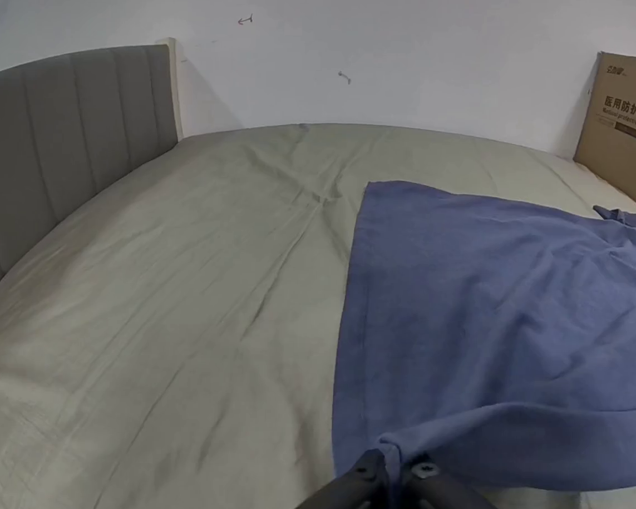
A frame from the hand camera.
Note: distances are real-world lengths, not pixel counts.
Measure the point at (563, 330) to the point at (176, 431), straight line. 30.0 centimetres
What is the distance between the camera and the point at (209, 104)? 106.3 centimetres
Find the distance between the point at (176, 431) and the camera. 16.8 centimetres
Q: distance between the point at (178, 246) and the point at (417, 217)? 28.9 centimetres
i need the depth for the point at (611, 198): 59.1 centimetres
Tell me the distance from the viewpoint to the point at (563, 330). 19.9 centimetres
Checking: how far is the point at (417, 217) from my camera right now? 37.7 centimetres
